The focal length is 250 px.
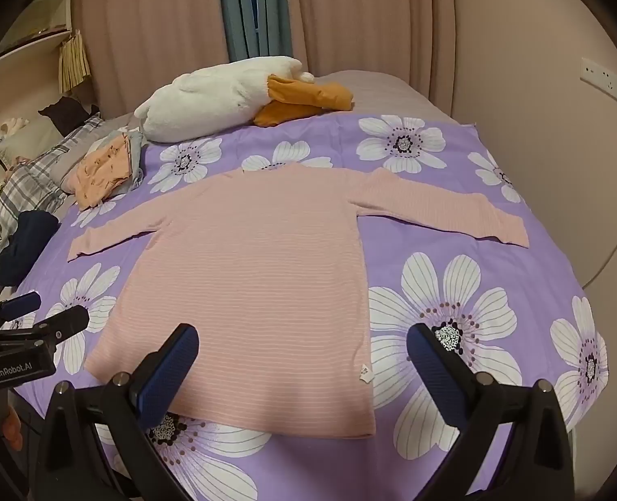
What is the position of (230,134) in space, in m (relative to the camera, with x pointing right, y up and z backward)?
(-0.214, 0.324, -0.616)

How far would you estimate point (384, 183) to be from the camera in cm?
44.9

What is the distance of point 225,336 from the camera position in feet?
0.891

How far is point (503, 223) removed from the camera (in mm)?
359

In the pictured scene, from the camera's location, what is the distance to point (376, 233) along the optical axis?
37.3 centimetres

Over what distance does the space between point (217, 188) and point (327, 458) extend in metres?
0.529

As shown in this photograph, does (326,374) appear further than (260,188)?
No

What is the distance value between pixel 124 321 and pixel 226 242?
21.1 cm

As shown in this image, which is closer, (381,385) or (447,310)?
(381,385)

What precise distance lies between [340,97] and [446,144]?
1.091 feet

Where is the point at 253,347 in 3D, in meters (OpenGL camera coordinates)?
(-0.062, -0.109, -0.260)

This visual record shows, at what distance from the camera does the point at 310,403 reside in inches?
8.31

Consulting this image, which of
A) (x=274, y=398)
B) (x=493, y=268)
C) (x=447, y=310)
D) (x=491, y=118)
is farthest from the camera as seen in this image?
(x=491, y=118)

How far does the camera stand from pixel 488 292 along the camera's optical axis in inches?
10.88

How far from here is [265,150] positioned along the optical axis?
0.602 meters

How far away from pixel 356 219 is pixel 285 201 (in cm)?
13.9

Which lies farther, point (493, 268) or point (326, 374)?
point (493, 268)

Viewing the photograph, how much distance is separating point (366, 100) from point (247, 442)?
96.3cm

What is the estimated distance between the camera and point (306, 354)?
25.0 cm

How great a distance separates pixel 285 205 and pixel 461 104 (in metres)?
1.351

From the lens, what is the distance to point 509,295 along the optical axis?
265mm

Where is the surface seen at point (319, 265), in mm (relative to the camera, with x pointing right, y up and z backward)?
(15, -20, -332)

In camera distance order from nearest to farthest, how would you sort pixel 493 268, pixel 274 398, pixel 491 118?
pixel 274 398, pixel 493 268, pixel 491 118
